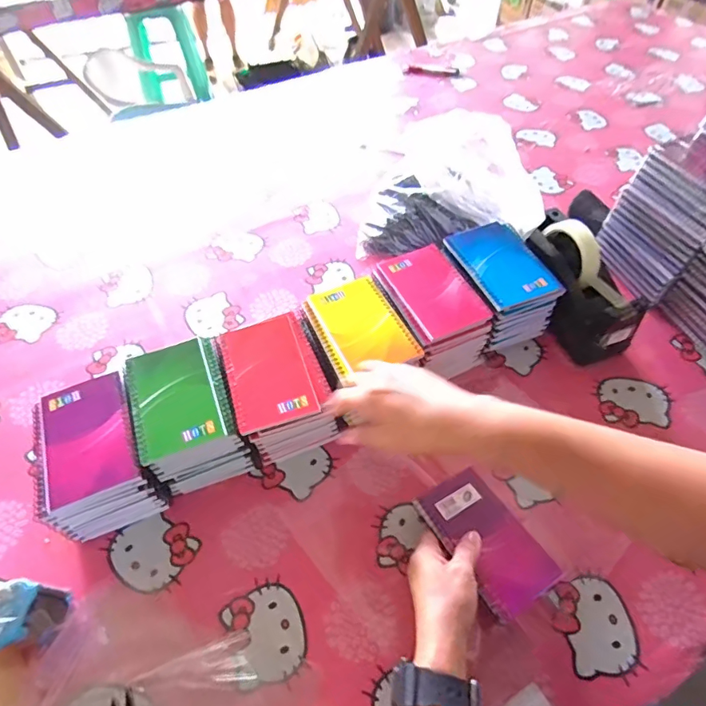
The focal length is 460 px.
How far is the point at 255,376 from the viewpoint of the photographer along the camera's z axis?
0.49 m

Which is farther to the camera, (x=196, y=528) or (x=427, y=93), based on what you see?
(x=427, y=93)

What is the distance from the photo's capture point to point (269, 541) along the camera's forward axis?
47.5 cm

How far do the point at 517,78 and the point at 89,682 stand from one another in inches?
51.51

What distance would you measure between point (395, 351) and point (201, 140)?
2.697ft

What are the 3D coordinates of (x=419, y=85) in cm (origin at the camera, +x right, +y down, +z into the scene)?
(15.5, -62.0, 107.4)

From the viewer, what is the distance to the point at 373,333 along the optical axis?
513 millimetres

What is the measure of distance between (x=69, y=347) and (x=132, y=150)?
2.023ft

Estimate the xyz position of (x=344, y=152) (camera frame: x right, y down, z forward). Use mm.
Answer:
(-16, -384, 888)

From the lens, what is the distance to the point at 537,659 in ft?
1.36

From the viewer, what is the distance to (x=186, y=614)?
17.30 inches

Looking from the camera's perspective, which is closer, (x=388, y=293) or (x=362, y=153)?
(x=388, y=293)

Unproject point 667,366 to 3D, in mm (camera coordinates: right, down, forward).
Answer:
(406, 17, 597)

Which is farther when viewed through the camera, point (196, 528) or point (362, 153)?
point (362, 153)

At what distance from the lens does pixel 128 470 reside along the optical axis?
429 mm

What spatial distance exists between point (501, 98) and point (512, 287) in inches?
26.95

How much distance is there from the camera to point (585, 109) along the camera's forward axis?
3.181 ft

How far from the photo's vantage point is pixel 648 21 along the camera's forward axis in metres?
1.27

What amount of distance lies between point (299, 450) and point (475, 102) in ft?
2.89

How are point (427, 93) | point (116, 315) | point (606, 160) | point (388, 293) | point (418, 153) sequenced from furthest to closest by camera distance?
1. point (427, 93)
2. point (606, 160)
3. point (418, 153)
4. point (116, 315)
5. point (388, 293)

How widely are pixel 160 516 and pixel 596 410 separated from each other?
515 mm

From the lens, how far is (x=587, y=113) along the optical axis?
3.155ft

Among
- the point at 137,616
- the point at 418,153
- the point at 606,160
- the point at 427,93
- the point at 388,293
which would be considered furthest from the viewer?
the point at 427,93
